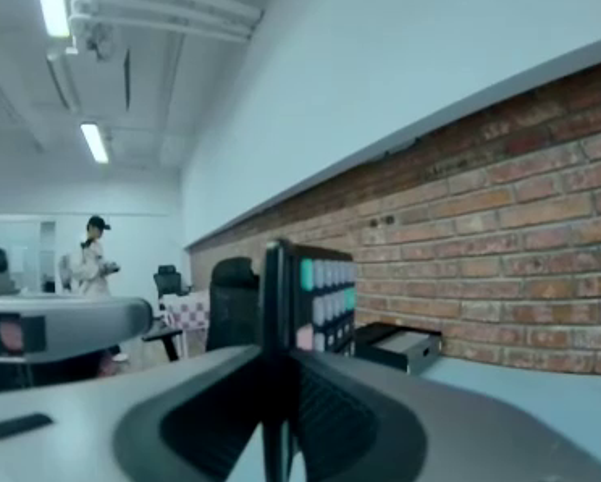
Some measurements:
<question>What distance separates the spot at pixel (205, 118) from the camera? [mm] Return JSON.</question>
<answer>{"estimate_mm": 2542}</answer>
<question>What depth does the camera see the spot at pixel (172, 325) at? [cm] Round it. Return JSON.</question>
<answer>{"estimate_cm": 180}</answer>
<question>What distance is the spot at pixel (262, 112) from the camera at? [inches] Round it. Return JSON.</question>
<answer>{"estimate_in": 50}</answer>
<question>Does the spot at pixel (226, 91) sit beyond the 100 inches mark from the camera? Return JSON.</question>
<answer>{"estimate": false}</answer>
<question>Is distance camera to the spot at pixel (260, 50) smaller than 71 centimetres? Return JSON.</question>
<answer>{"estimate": false}</answer>
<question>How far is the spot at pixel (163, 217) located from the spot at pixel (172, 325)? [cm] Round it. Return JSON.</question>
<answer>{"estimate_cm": 291}</answer>
